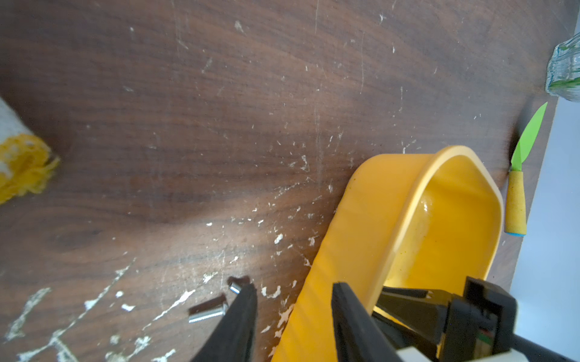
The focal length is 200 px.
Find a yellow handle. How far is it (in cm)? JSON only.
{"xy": [516, 228], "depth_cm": 33.8}
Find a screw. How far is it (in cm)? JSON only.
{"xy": [202, 317], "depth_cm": 13.2}
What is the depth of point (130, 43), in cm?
9.4
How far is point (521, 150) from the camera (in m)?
0.352
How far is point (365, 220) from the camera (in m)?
0.134
